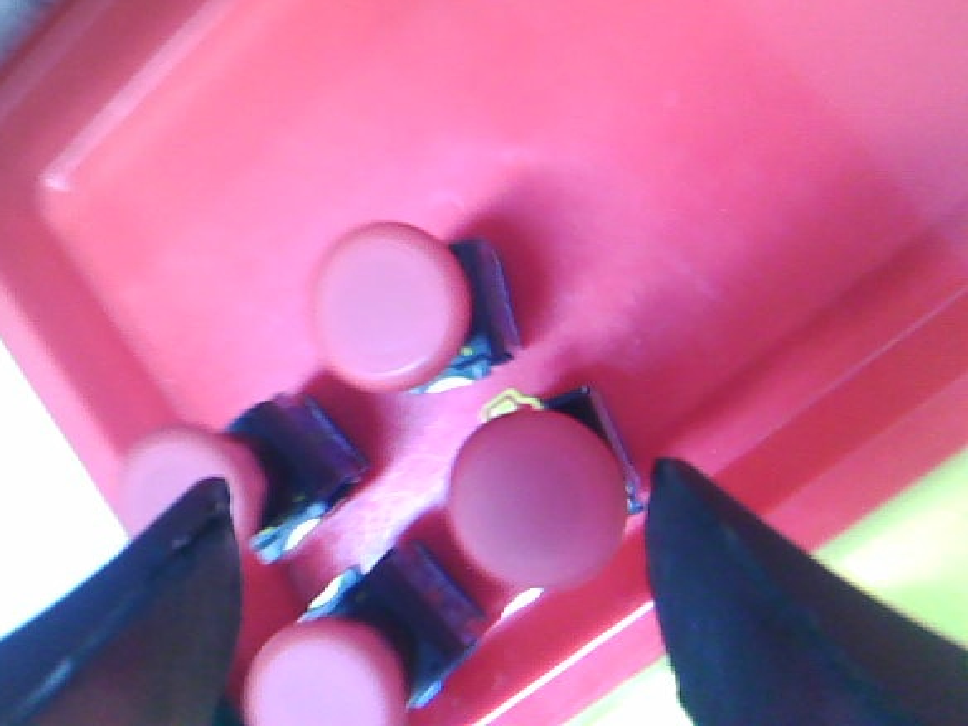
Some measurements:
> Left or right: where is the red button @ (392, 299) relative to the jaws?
Left.
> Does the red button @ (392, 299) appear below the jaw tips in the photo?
No.
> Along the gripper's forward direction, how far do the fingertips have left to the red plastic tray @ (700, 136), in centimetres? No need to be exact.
14 cm.
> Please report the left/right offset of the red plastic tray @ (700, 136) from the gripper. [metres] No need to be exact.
Right by 0.07 m.
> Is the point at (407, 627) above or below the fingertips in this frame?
Below.
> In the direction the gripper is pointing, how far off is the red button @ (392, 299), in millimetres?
69 mm.
